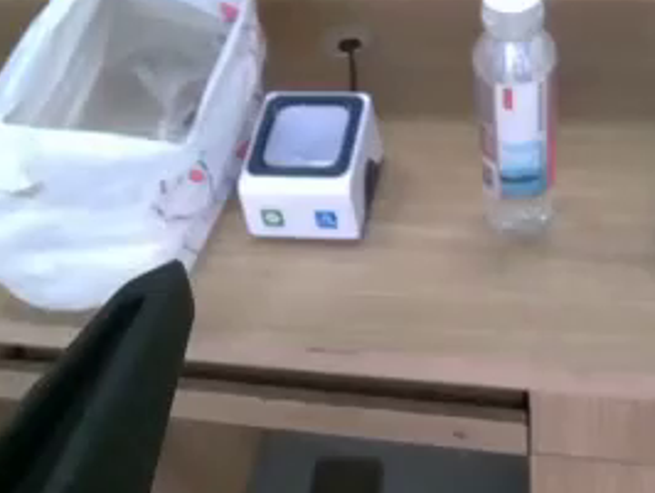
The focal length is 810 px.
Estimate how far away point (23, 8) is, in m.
0.92
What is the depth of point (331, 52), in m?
0.83
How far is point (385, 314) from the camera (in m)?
0.62
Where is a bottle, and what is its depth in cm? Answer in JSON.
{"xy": [518, 52], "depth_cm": 52.3}
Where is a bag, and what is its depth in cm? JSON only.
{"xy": [84, 171], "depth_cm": 56.2}
